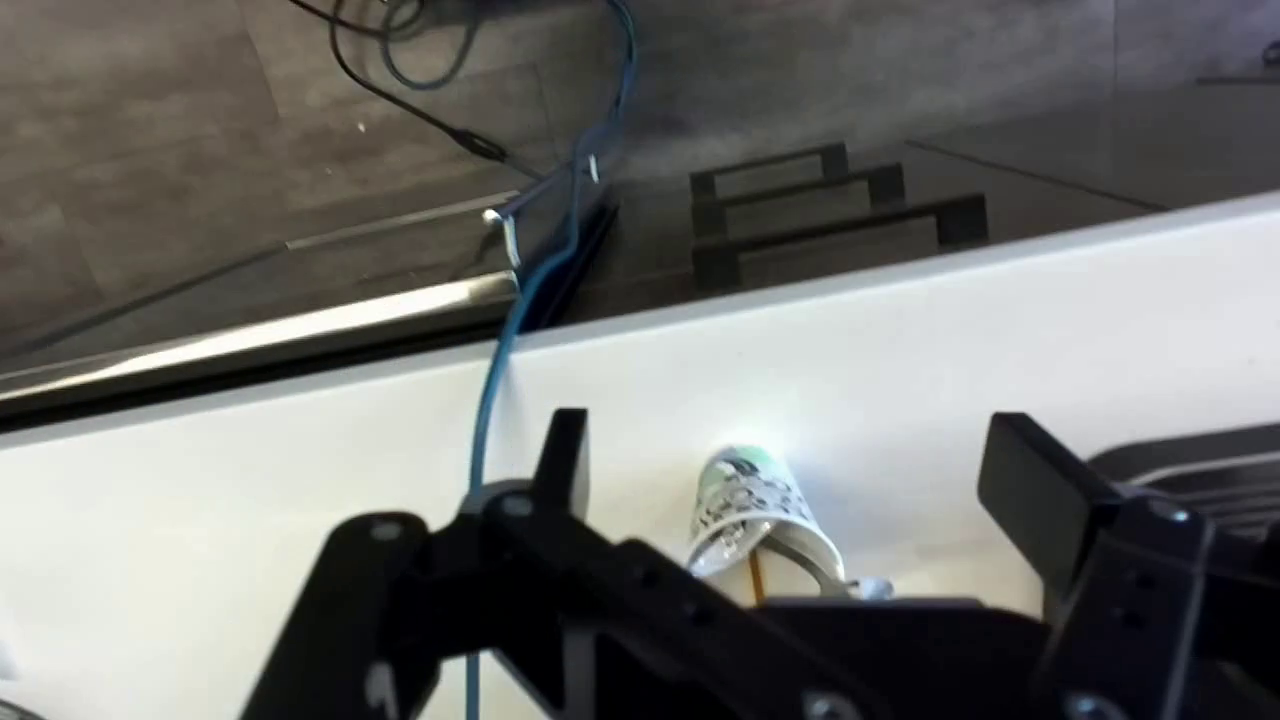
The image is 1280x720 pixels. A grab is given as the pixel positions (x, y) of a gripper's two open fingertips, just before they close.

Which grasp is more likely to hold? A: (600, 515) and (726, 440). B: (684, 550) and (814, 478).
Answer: B

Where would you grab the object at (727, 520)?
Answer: [[686, 523], [846, 526]]

